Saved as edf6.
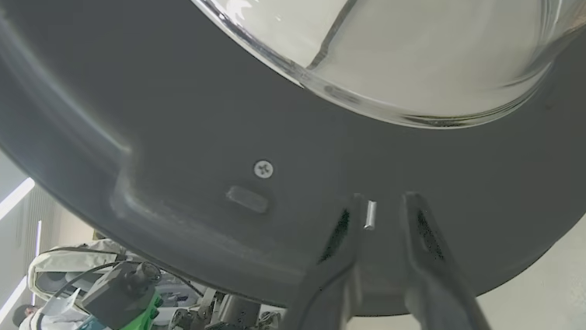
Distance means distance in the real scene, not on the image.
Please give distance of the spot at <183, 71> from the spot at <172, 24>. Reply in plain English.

Straight line: 17 mm.

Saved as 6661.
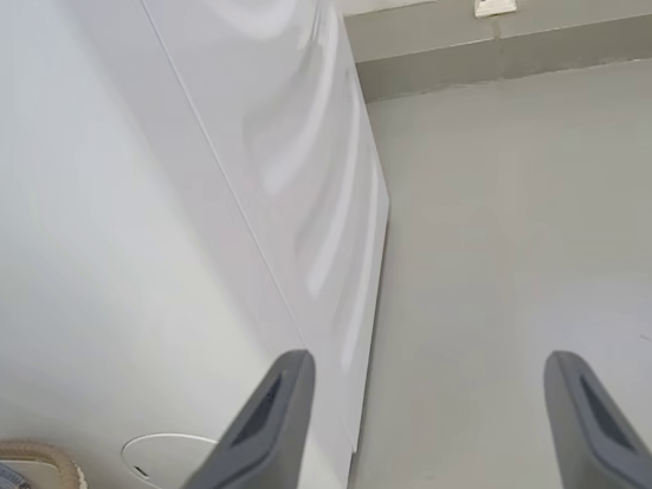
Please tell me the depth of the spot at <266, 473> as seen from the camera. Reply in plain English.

80 mm or so.

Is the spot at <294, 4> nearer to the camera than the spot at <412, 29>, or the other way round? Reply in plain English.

The spot at <294, 4> is closer to the camera.

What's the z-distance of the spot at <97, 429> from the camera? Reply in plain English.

It's about 426 mm away.

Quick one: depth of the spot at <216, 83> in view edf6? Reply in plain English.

Somewhere near 136 mm.

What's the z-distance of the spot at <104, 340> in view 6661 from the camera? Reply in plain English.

I'd say 356 mm.

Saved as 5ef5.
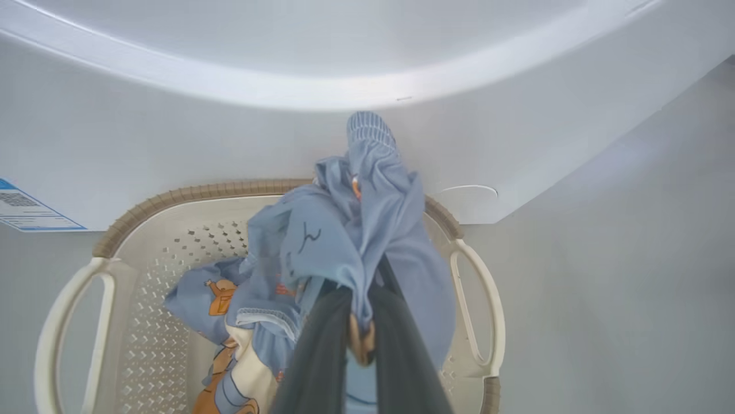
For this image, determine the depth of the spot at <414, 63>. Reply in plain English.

I'd estimate 171 mm.

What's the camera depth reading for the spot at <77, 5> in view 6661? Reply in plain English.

235 mm from the camera.

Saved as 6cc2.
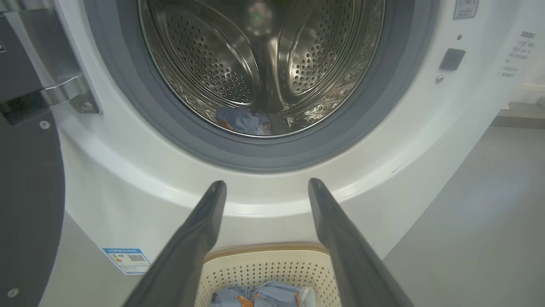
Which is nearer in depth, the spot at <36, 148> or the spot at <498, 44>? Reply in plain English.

Closer: the spot at <36, 148>

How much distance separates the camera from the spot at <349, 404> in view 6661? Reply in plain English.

486 mm from the camera.

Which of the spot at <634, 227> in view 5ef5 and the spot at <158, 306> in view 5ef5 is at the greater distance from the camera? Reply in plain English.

I'd go with the spot at <634, 227> in view 5ef5.

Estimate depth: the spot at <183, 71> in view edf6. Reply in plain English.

Close to 134 mm.

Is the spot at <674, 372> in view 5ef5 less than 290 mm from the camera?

No

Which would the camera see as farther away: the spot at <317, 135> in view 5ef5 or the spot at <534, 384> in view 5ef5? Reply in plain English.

The spot at <534, 384> in view 5ef5 is the farther one.

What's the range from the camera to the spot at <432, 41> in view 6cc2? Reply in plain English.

206 mm or so.

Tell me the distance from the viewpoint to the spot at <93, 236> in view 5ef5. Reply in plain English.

About 308 mm.

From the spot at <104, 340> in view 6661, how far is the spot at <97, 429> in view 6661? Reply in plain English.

Best guess: 106 mm.

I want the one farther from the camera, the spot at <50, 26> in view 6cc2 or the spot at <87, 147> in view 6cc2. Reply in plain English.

My answer is the spot at <87, 147> in view 6cc2.

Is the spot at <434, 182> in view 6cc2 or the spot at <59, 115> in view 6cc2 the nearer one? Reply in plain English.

The spot at <59, 115> in view 6cc2 sits closer.

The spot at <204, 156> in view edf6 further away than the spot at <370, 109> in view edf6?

No

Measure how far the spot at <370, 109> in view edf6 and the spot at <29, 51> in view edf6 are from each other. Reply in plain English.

Just about 109 mm.

